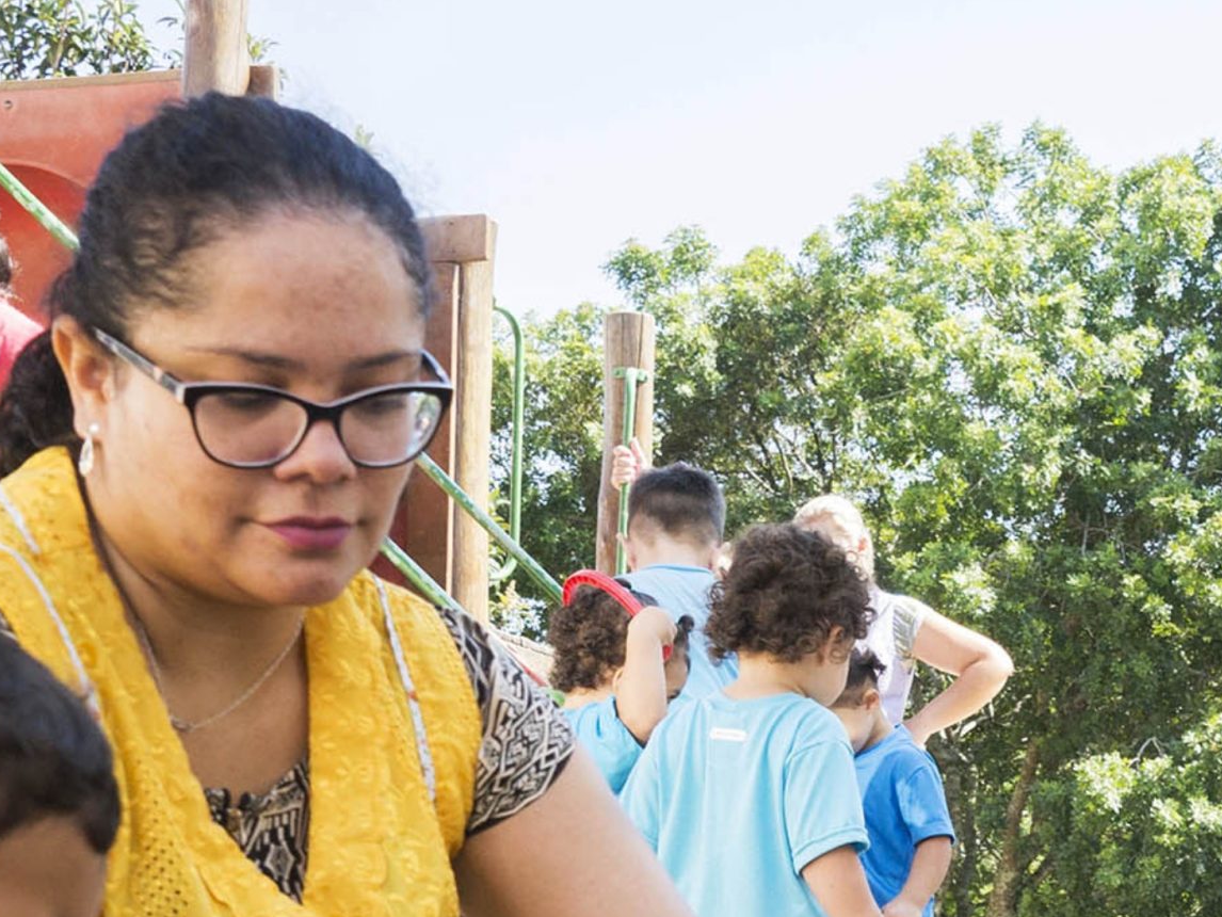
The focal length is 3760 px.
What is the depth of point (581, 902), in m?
1.723
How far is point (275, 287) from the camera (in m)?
1.539
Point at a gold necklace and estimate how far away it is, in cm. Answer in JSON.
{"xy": [157, 658], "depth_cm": 162.0}
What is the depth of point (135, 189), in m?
1.565
